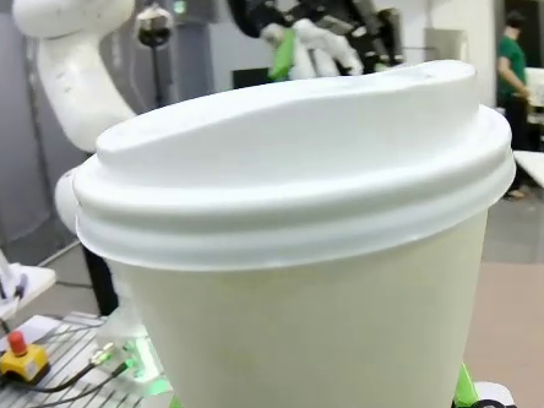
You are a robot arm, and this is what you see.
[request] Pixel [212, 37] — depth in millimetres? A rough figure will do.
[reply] 5876
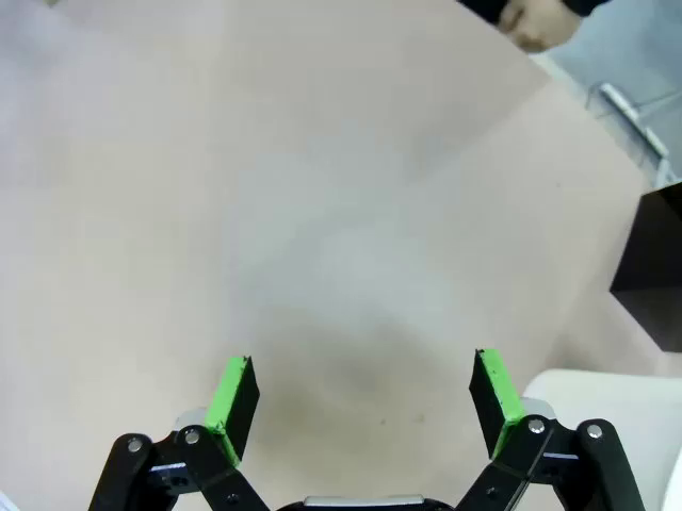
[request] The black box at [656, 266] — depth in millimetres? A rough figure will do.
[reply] 236
